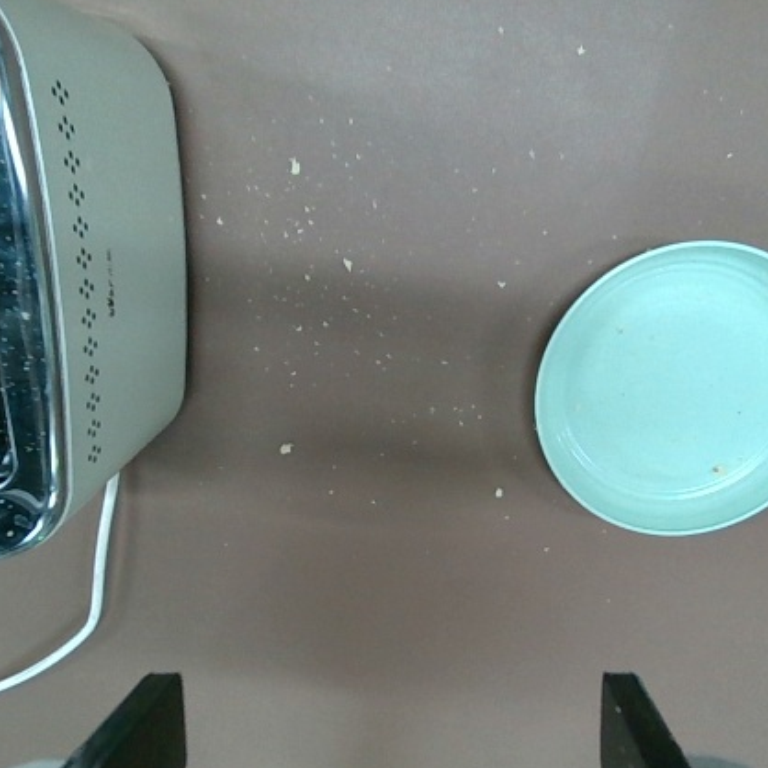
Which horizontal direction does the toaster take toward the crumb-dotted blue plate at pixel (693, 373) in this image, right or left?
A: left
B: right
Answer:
B
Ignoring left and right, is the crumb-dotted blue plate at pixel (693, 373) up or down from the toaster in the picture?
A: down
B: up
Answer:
A
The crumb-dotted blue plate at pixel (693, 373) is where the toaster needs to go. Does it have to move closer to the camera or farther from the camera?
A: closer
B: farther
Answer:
B
